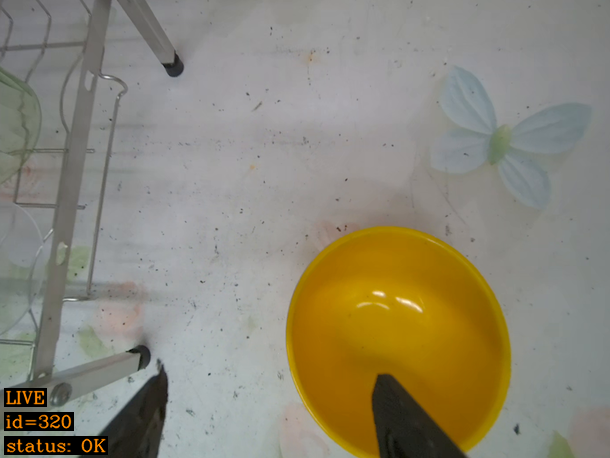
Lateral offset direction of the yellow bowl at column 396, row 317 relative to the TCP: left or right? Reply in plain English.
Hmm, right.
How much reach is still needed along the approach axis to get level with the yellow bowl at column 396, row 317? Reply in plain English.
Around 93 mm forward.
